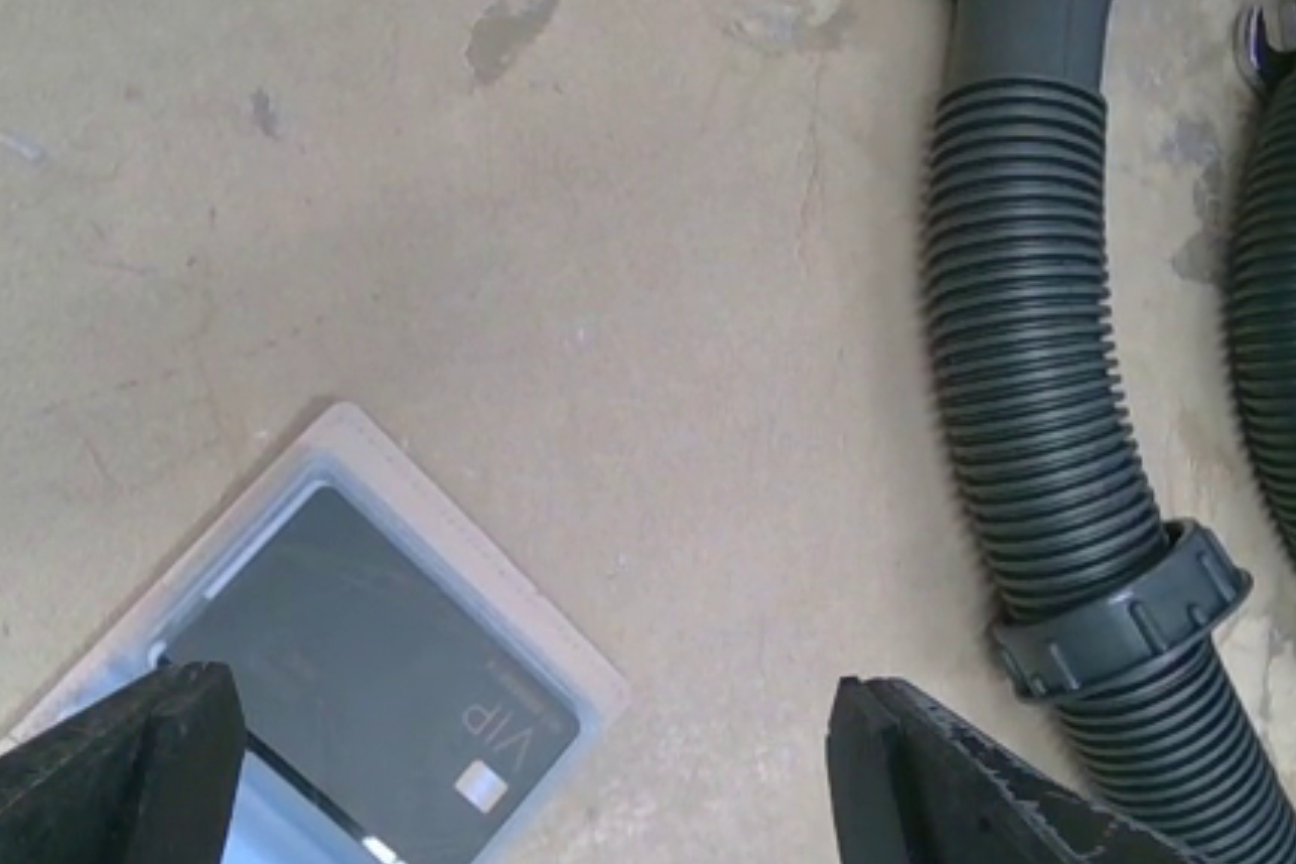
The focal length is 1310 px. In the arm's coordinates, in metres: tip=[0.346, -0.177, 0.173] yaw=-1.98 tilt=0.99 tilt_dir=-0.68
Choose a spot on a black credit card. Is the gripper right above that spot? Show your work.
Black credit card: at (406, 720)
Going straight down, the gripper lands at: (294, 651)
Gap right in the picture ≈ 0.026 m
Gap up in the picture ≈ -0.016 m
Picture right, in the arm's axes = (cos(yaw), sin(yaw)) = (cos(-1.98), sin(-1.98)) = (-0.398, -0.917)
Picture up, in the arm's axes = (-sin(yaw), cos(yaw)) = (0.917, -0.398)
Move = gap right × picture right + gap up × picture up = 0.026 × (-0.398, -0.917) + (-0.016) × (0.917, -0.398) = (-0.025, -0.017) m
Goal = tip + move = (0.346, -0.177) + (-0.025, -0.017) = (0.321, -0.194) m
Length of the move = √((-0.025)² + (-0.017)²) = 0.030 m
Lined up (within 0.02 m)? 0.030 ≥ 0.02, so no
